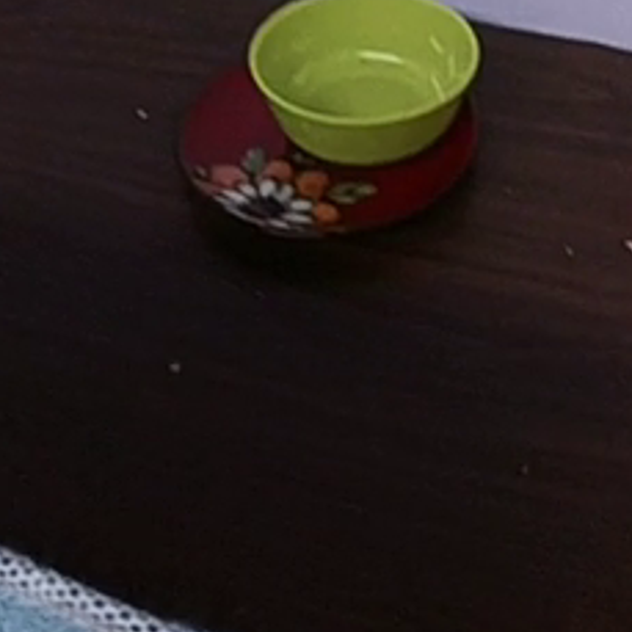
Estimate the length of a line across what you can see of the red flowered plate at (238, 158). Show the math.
Physical size ≈ 14.3 cm
Opposite edges: (180, 139), (452, 183)
Size in pixels = √((452 − 180)² + (183 − 139)²) = 276 px
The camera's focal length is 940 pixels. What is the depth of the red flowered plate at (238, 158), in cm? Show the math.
Distance from the camera = focal length × physical size ÷ size in pixels = 940 × 14.3 ÷ 276 = 48.7 cm
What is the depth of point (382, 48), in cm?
49.0
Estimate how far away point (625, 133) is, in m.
0.500
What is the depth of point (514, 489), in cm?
37.3
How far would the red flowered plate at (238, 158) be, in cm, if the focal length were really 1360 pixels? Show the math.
Distance from the camera = focal length × physical size ÷ size in pixels = 1360 × 14.3 ÷ 276 = 70.5 cm
